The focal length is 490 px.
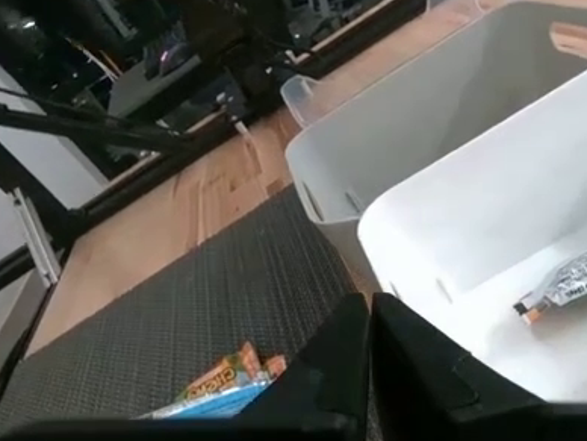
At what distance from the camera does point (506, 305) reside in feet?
0.821

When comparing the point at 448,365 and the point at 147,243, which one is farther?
the point at 147,243

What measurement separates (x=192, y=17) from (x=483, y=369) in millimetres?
633

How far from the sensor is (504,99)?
0.369 m

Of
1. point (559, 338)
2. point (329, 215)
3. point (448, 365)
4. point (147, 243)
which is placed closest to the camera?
point (448, 365)

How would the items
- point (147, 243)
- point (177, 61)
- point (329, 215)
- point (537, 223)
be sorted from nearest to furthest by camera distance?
point (537, 223) → point (329, 215) → point (147, 243) → point (177, 61)

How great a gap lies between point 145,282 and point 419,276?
345mm

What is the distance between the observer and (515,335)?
234 millimetres

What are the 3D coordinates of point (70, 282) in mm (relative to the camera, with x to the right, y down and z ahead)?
(-281, 78, 635)

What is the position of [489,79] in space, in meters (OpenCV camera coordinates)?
(0.146, -0.105, 0.363)

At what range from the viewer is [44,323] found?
0.581m

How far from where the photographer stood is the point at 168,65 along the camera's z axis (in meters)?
1.084

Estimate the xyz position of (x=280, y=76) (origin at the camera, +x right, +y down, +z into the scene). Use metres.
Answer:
(-0.017, -0.202, 0.702)

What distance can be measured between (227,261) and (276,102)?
13.07 inches

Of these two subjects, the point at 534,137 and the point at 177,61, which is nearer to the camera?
the point at 534,137

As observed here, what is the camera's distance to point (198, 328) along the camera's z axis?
39.8cm

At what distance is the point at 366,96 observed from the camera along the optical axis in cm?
35.1

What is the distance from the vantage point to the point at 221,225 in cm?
51.9

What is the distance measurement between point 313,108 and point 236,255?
0.248 metres

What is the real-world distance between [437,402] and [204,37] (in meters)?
0.644

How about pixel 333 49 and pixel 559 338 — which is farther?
pixel 333 49

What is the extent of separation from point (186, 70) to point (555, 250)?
899 millimetres

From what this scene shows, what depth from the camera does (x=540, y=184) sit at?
0.805 feet
